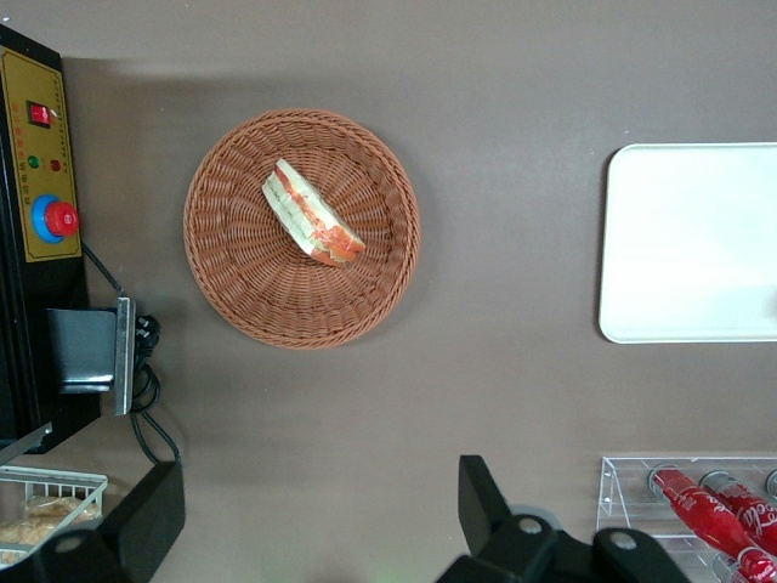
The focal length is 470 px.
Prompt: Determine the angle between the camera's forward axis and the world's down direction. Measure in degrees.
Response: approx. 9 degrees

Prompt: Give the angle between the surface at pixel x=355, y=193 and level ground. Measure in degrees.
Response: approx. 2 degrees

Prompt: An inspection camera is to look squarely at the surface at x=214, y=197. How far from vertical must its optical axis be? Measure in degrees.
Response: approx. 52 degrees

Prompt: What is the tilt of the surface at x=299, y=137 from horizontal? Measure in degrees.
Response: approx. 53 degrees

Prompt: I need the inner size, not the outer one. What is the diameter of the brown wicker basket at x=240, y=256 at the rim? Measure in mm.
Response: approx. 274 millimeters

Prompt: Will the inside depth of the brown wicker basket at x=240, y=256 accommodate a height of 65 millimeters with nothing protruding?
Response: no

